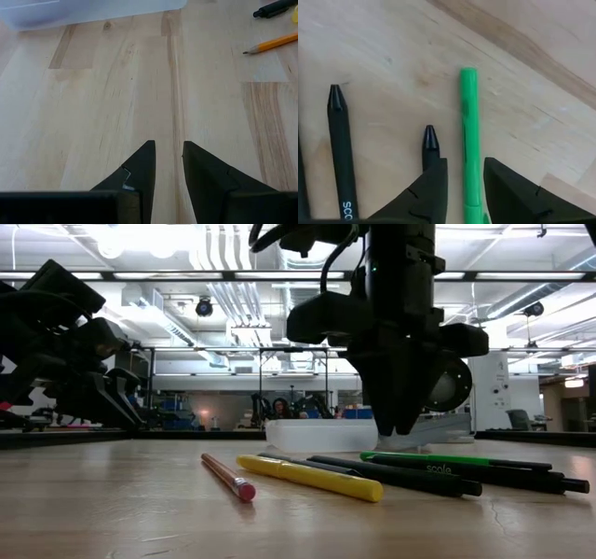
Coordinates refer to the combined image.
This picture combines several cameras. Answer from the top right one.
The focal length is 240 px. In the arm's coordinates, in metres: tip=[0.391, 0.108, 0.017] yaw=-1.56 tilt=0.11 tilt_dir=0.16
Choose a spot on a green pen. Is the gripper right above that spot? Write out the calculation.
Green pen: at (469, 131)
Where the gripper would land: (467, 154)
Gap right in the image ≈ 0.001 m
Gap up in the image ≈ 0.013 m
Image right, in the arm's axes = (cos(yaw), sin(yaw)) = (cos(-1.56), sin(-1.56)) = (0.011, -1.000)
Image up, in the arm's axes = (-sin(yaw), cos(yaw)) = (1.000, 0.011)
Move = gap right × image right + gap up × image up = 0.001 × (0.011, -1.000) + 0.013 × (1.000, 0.011) = (0.013, -0.001) m
New position = tip + move = (0.391, 0.108) + (0.013, -0.001) = (0.404, 0.107) m
Length of the move = √(0.013² + (-0.001)²) = 0.013 m
Lined up (within 0.02 m)? 0.013 < 0.02, so yes
